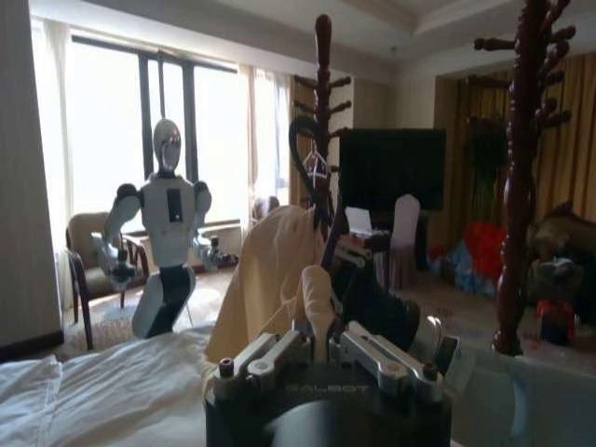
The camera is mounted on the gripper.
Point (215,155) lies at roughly 471 centimetres from the camera.
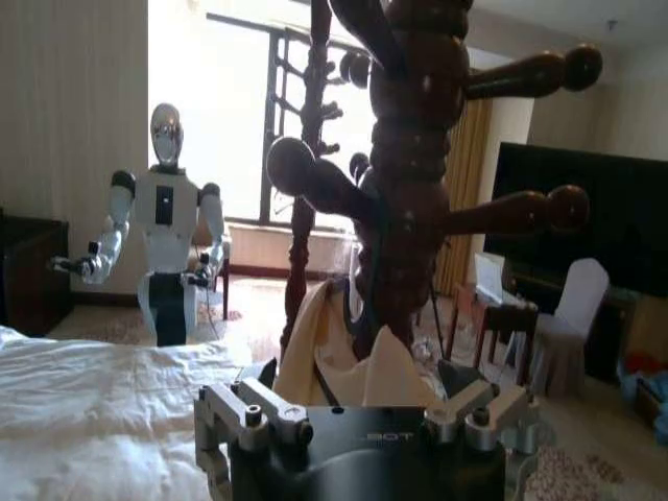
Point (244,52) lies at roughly 414 centimetres from the camera.
